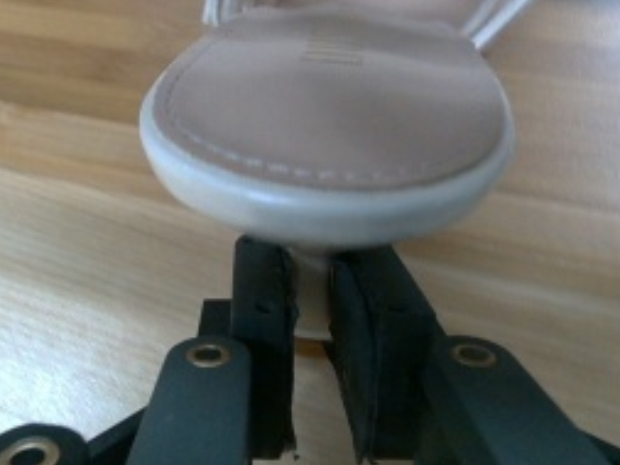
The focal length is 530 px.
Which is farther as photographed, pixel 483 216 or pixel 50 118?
pixel 50 118

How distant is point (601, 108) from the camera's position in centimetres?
17.4

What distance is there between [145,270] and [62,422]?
0.042 metres

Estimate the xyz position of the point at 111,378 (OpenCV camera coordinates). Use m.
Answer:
(-0.046, 0.034, 0.119)

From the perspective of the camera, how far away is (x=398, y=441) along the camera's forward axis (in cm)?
7.7

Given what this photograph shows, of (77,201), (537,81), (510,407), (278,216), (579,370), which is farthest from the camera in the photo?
(537,81)

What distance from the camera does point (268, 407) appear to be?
75 millimetres

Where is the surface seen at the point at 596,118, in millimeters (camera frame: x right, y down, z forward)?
(87, -35, 171)

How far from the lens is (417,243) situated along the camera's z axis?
138 millimetres

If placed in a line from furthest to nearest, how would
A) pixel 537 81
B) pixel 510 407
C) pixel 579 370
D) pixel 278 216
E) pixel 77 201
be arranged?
1. pixel 537 81
2. pixel 77 201
3. pixel 579 370
4. pixel 278 216
5. pixel 510 407

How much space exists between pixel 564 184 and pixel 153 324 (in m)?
0.117

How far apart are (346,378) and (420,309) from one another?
0.020 m

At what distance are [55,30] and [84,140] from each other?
7.5 centimetres

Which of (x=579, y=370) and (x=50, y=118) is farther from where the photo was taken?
(x=50, y=118)

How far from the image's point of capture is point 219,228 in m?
0.147

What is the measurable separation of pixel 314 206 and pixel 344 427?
0.177 ft

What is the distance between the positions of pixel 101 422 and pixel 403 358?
0.241 feet

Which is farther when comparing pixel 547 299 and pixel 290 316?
pixel 547 299

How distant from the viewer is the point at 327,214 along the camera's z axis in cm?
8.6

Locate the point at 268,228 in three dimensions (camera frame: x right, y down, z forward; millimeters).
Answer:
(-7, -1, 88)

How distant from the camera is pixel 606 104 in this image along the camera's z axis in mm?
176

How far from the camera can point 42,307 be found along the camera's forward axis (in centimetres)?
13.0

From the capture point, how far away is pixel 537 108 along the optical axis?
0.174 metres
